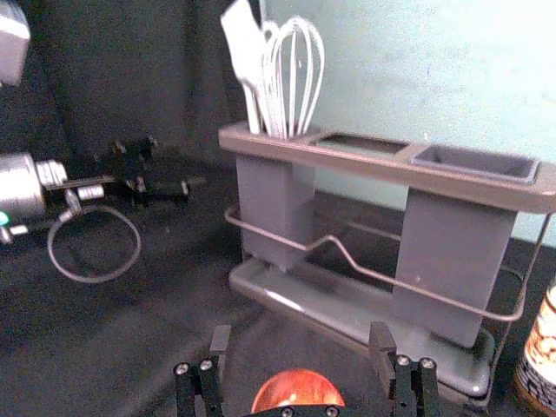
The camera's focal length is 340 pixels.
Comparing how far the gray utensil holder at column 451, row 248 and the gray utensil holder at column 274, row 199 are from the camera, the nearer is the gray utensil holder at column 451, row 248.
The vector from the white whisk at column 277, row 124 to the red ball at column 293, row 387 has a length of 193 millimetres.
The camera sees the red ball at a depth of 217 millimetres.
